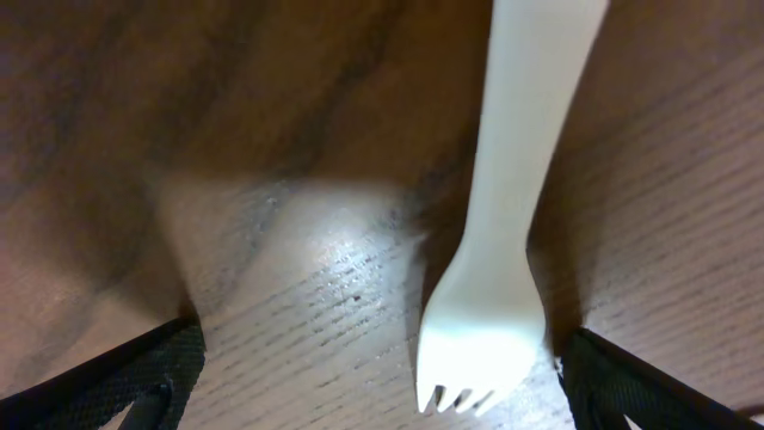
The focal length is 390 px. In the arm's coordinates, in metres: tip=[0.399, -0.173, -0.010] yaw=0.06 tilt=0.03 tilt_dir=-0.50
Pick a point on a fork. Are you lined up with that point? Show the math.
Fork: pixel (484, 321)
Going straight down, the gripper lands at: (377, 344)
Gap right in the picture ≈ 0.023 m
Gap up in the picture ≈ 0.015 m
Picture right, in the arm's axes = (cos(yaw), sin(yaw)) = (cos(0.06), sin(0.06)) = (0.998, 0.060)
Picture up, in the arm's axes = (-sin(yaw), cos(yaw)) = (-0.060, 0.998)
Move = gap right * picture right + gap up * picture up = 0.023 * (0.998, 0.060) + 0.015 * (-0.060, 0.998) = (0.022, 0.016) m
Target = tip + move = (0.399, -0.173) + (0.022, 0.016) = (0.421, -0.157) m
Distance to move = sqrt(0.022^2 + 0.016^2) = 0.027 m
Lined up (within 0.02 m)? 0.027 >= 0.02, so no
